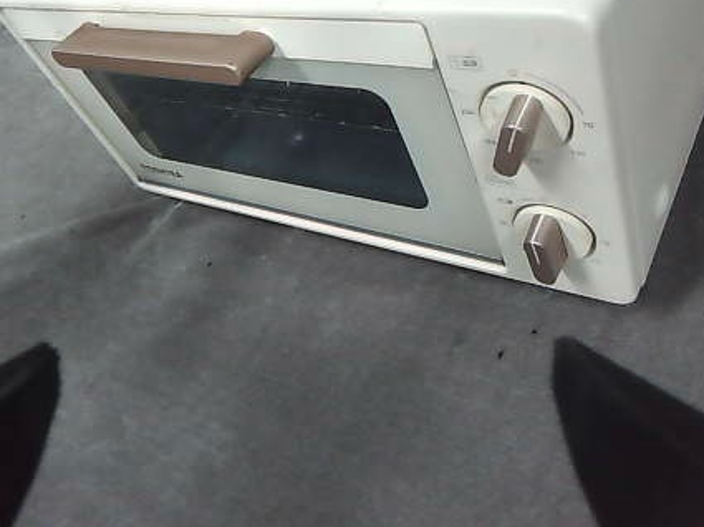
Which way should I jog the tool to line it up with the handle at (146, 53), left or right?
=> Left.
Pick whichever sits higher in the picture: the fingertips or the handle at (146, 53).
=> The handle at (146, 53).
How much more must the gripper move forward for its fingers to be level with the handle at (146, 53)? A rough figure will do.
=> About 254 mm.
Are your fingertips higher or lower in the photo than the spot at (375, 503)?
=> Higher.
